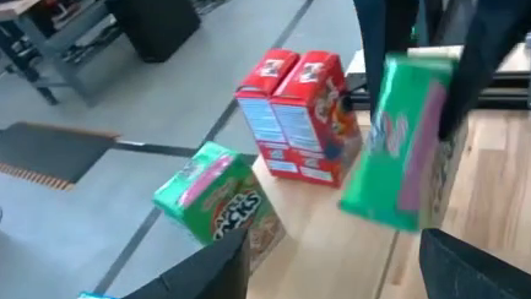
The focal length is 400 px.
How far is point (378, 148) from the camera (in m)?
0.163
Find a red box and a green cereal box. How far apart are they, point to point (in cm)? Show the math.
Red box: at (319, 126), depth ≈ 37.0 cm
Green cereal box: at (212, 199), depth ≈ 31.8 cm
Offset across the image ≈ 10.9 cm
Depth offset = 37.0 − 31.8 = 5.2 cm
Straight-line distance = √(offset across the image² + depth offset²) = √(10.9² + 5.2²) = 12.1 cm
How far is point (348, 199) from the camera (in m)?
0.169
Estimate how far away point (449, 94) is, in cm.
16.7
